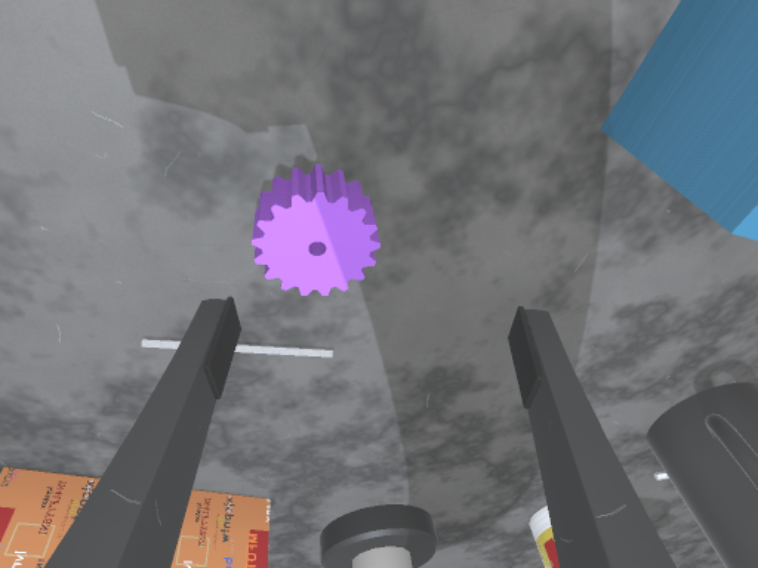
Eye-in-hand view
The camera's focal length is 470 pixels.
### What is the Euclidean distance from the gripper fingertips to the gear? Give it in cm.
6.1 cm

### Say whether the driver bit located at [247, 348] is less than 20 cm from the pincer tips. Yes or no?
yes

### Along the approach vector, what's the offset from the TCP to the mug? Give it in cm.
5.6 cm

### Measured only along the gripper's pointing direction, how far away from the fingertips is the point at [9, 352]? Give it in cm.
4.9 cm

### How far is the point at [170, 252] from where the fingertips are? Give it in cm.
10.9 cm

### From the jaws, how far left or right is the mug? Give it in cm.
19.7 cm right

### From the tips of the fingers, how far is it to the point at [693, 398]? Give it in cm.
28.7 cm

